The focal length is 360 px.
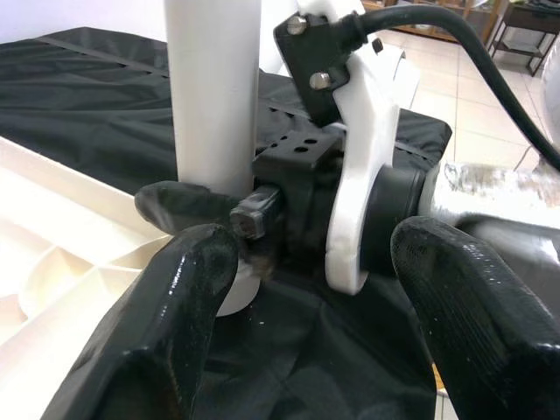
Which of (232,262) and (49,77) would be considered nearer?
(232,262)

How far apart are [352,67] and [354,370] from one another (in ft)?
0.479

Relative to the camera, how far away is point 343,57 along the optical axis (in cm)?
11.6

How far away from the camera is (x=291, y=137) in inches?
5.95

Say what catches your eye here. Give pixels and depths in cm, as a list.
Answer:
- leg (215, 87): 15.1 cm

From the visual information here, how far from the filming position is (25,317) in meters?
0.165

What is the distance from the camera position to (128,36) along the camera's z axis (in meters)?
0.539

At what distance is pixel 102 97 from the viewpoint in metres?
0.373

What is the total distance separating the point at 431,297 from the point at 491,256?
1.8cm

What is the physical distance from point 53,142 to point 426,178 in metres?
0.297

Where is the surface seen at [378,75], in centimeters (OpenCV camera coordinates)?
(3.3, -4.7, 12.5)

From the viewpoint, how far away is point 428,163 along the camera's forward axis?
1.226 feet

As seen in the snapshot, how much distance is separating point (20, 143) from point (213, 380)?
0.836 ft

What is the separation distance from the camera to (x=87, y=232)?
217 millimetres

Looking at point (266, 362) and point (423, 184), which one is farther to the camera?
point (266, 362)

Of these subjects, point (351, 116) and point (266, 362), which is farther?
point (266, 362)

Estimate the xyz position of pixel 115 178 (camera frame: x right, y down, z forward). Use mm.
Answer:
(-126, -24, 267)

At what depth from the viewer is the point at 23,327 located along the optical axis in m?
0.150
